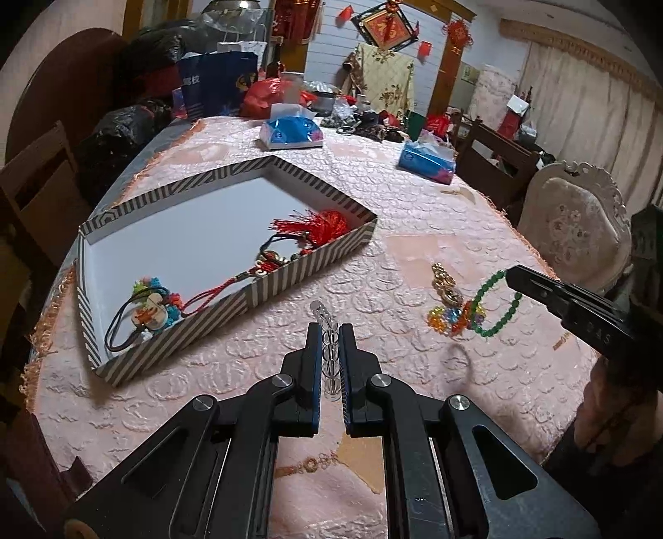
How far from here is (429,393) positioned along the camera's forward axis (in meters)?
0.189

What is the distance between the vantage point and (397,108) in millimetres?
2587

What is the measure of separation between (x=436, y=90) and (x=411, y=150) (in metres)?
3.243

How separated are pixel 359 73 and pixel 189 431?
10.122ft

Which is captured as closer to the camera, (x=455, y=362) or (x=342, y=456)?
(x=342, y=456)

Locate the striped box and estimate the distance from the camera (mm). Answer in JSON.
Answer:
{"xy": [290, 270], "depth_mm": 225}

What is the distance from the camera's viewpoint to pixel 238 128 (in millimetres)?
602

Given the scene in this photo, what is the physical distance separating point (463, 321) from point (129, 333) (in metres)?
0.332

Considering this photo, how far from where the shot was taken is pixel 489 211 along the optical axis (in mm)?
475

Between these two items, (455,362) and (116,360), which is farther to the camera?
(455,362)

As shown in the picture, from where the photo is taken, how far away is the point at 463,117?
8.512 ft

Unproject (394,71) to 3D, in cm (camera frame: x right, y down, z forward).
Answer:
(78.3, -233.2, 223.3)

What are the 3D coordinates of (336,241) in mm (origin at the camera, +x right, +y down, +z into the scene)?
(9, -30, 254)

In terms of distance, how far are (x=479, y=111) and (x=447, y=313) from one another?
3.798m

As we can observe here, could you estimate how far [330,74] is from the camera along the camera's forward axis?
2219 millimetres

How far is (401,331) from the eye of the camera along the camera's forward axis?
232 mm

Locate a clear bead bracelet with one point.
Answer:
(327, 344)

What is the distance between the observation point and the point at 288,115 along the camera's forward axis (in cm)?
50.0

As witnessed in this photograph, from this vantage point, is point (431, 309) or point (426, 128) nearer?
point (431, 309)
